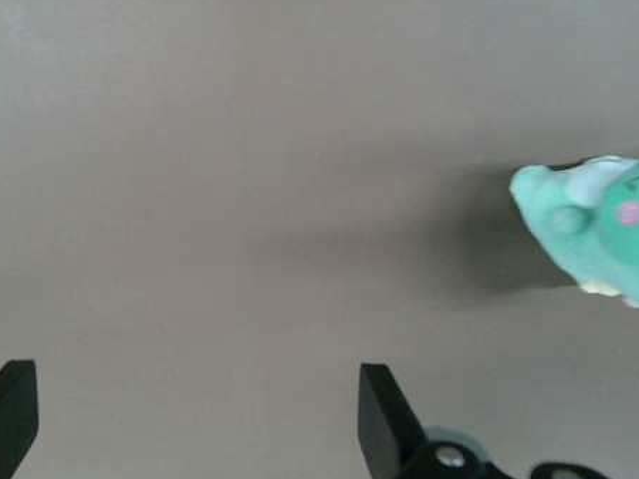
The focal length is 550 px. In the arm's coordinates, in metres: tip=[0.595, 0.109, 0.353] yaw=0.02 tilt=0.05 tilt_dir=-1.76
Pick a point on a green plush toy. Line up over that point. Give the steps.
Green plush toy: at (619, 233)
Spot straight below the gripper: (228, 176)
Gap right in the image ≈ 0.278 m
Gap up in the image ≈ -0.020 m
Image right, in the arm's axes = (cos(yaw), sin(yaw)) = (cos(0.02), sin(0.02)) = (1.000, 0.020)
Image up, in the arm's axes = (-sin(yaw), cos(yaw)) = (-0.020, 1.000)
Move = gap right × image right + gap up × image up = 0.278 × (1.000, 0.020) + (-0.020) × (-0.020, 1.000) = (0.278, -0.014) m
Target = tip + move = (0.595, 0.109) + (0.278, -0.014) = (0.873, 0.095) m
Length of the move = √(0.278² + (-0.014)²) = 0.278 m
Lined up to begin with (within 0.02 m)? 0.278 ≥ 0.02, so no
